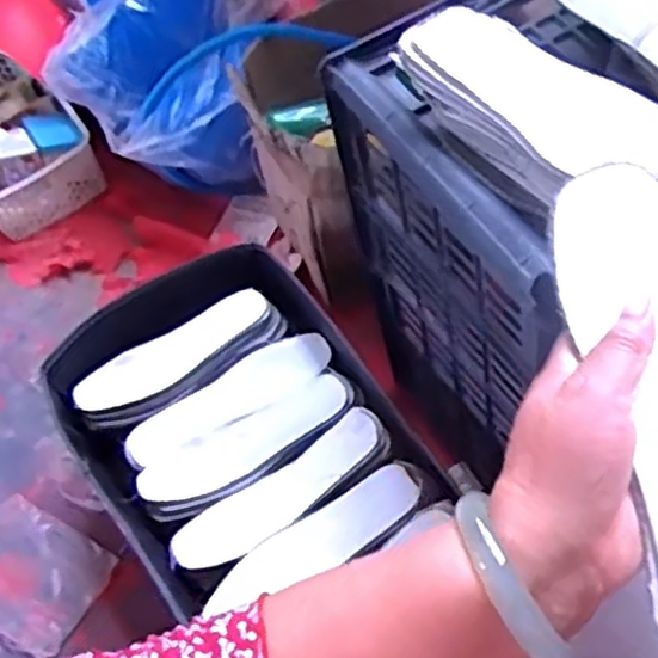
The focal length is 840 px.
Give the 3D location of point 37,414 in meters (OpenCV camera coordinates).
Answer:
(-0.362, 0.116, 1.134)

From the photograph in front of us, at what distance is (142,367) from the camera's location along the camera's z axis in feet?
3.157

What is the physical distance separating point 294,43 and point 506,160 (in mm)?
539

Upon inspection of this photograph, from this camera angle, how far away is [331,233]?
98.5cm

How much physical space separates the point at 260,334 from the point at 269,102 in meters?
0.285

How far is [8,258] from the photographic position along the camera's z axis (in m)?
1.306

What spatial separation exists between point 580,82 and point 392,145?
14.5 centimetres

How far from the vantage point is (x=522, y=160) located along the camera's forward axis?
0.530m

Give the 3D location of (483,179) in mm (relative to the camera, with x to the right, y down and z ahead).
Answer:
(104, -97, 553)

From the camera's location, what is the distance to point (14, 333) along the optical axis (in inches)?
47.46

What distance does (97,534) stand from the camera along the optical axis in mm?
981

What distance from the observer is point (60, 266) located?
1259mm

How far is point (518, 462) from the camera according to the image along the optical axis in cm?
31.3

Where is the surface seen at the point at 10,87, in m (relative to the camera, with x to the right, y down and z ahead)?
(-0.476, -0.363, 1.416)

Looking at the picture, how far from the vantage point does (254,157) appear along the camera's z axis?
3.726ft
